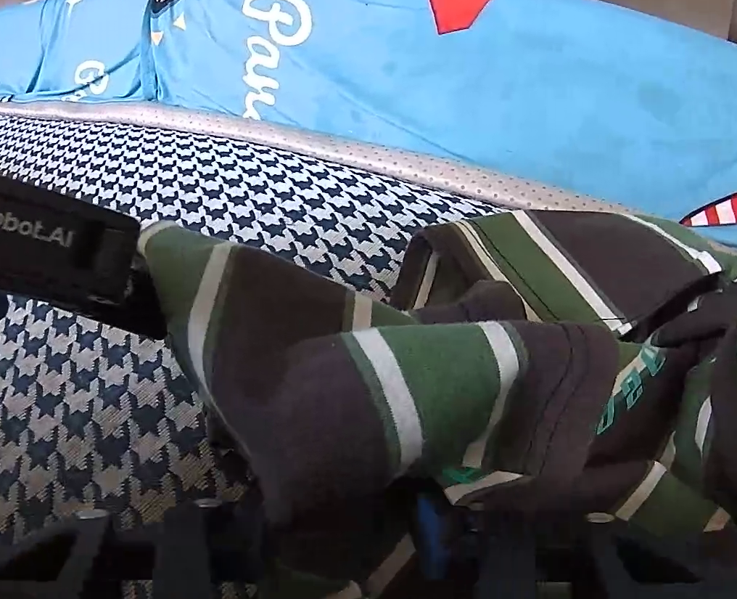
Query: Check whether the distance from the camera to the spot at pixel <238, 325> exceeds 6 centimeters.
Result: yes
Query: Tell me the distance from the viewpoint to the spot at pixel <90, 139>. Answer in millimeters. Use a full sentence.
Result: The spot at pixel <90, 139> lies at roughly 513 millimeters from the camera.
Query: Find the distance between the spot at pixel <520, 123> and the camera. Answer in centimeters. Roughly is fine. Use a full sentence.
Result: Measured from the camera, the spot at pixel <520, 123> is 41 centimeters away.
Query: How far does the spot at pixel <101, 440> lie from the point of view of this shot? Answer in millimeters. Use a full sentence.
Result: From where the picture was taken, the spot at pixel <101, 440> is about 208 millimeters away.
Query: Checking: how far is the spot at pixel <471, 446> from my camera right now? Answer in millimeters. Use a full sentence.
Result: The estimated depth of the spot at pixel <471, 446> from the camera is 126 millimeters.
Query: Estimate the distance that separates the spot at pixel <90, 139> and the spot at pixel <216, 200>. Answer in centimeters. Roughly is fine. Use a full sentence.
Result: The distance from the spot at pixel <90, 139> to the spot at pixel <216, 200> is 25 centimeters.
